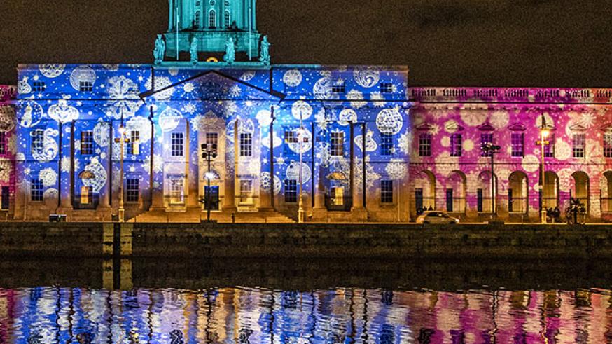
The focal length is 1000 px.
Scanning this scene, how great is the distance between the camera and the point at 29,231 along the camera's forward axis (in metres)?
46.7

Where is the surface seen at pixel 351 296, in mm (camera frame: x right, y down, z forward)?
(1569, 4404, 36108)

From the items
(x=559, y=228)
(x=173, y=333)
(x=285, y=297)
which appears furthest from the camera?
(x=559, y=228)

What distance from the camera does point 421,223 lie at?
50.9 m

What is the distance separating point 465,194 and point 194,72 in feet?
66.2

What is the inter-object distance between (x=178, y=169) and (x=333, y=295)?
3127 cm

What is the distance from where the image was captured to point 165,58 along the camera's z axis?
76214 mm

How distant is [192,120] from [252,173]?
5327mm

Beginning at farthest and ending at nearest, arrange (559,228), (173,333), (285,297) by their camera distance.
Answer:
(559,228)
(285,297)
(173,333)

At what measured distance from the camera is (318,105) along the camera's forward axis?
2633 inches

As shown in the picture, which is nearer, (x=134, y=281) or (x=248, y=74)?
(x=134, y=281)

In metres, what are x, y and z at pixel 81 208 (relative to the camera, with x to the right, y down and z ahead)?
(-14.77, 2.43, 64.77)

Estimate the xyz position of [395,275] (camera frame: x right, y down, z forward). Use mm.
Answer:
(3732, 4352, 42905)

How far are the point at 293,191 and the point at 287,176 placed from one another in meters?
1.07

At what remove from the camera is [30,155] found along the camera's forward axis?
213 ft

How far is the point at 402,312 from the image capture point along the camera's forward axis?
32025 millimetres

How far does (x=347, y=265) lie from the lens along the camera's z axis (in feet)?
153

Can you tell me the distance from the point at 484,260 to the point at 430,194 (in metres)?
22.4

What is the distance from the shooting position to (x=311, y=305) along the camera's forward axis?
110 feet

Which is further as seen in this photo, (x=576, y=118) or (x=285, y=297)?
(x=576, y=118)

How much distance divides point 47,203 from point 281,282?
2936cm

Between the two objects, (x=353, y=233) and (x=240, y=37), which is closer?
(x=353, y=233)

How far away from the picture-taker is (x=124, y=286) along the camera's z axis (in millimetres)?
38165
